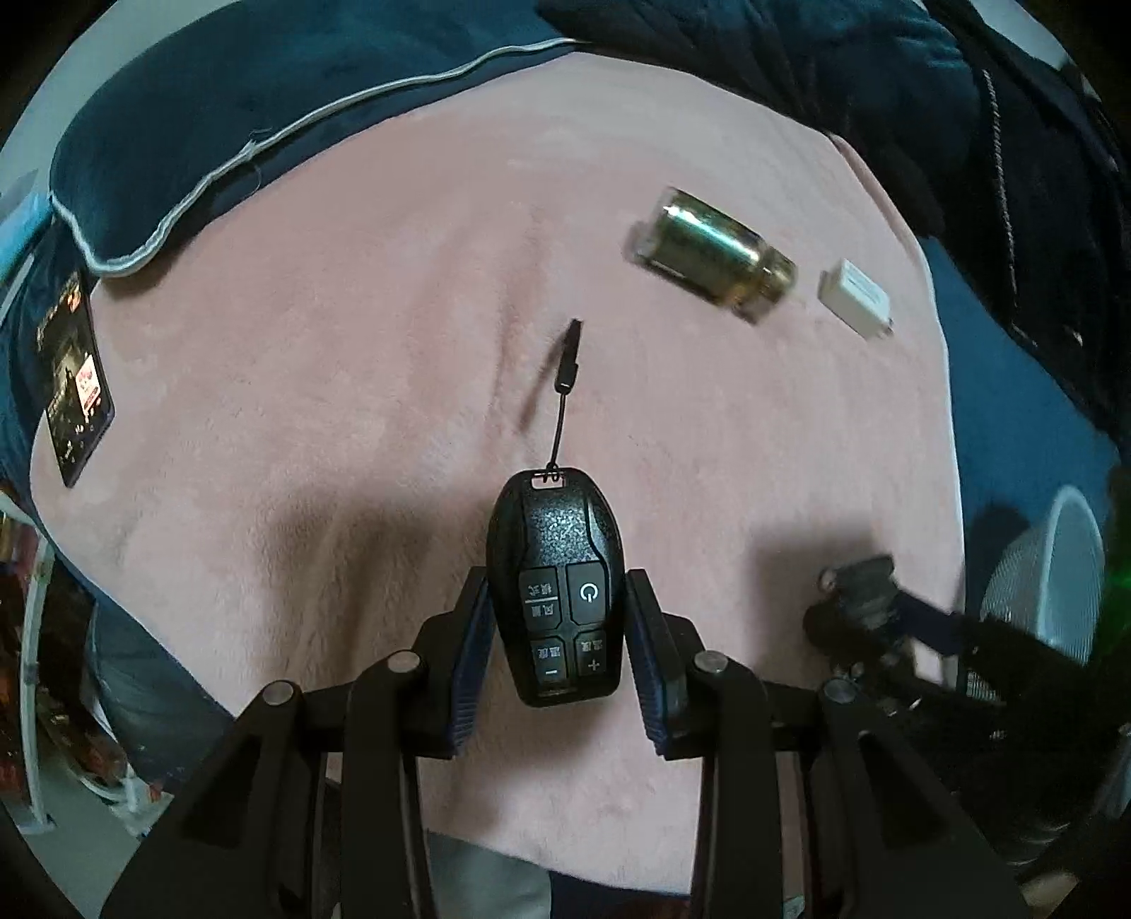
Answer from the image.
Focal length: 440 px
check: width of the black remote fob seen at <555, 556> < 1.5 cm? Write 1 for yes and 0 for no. 0
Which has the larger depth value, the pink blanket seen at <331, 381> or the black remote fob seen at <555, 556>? The pink blanket lies farther out.
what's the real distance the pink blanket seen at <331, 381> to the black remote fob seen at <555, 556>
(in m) About 0.125 m apart.
